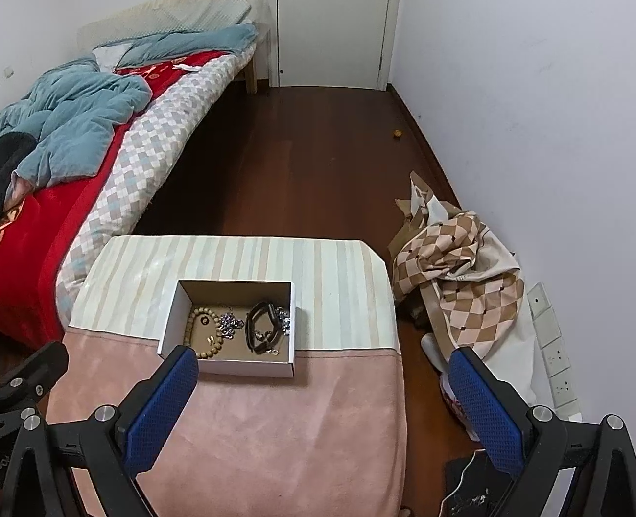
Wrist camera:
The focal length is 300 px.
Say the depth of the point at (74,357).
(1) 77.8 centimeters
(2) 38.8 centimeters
2

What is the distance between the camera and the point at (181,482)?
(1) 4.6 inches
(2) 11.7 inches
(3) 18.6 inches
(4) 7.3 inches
2

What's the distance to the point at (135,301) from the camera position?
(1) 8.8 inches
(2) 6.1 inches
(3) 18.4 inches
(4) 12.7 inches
3

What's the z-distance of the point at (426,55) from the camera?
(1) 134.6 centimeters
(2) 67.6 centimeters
1

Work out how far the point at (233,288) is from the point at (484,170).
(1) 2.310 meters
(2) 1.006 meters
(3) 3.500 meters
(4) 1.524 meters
2

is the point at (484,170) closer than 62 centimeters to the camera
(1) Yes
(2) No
2

